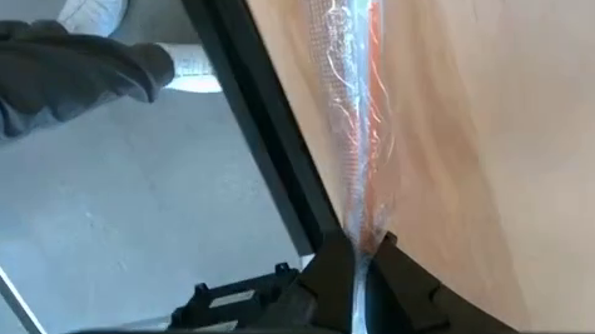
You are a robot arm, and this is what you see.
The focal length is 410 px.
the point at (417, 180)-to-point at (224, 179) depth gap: 97.4 cm
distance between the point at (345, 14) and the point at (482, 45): 4.1 cm
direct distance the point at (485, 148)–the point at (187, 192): 109.6 cm
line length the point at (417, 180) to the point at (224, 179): 100.3 cm
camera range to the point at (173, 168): 114.0 cm
